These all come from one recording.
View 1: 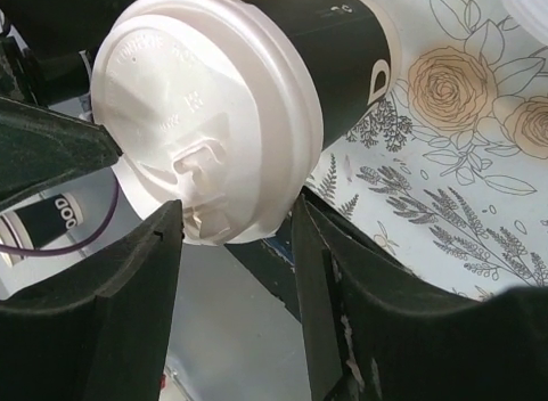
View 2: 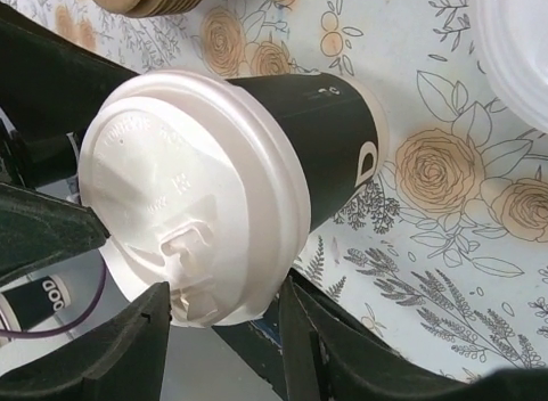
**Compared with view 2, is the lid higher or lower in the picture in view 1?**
higher

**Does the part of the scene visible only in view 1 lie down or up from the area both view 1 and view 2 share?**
down

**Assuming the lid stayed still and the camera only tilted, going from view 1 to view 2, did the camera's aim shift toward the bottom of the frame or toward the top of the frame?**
toward the top of the frame

